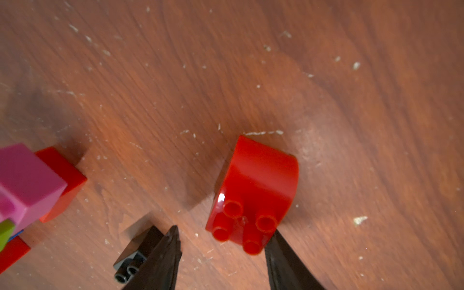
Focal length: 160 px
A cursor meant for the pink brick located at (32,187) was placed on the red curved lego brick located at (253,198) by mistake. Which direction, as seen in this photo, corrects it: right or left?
left

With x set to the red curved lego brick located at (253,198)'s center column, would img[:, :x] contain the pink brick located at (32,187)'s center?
yes

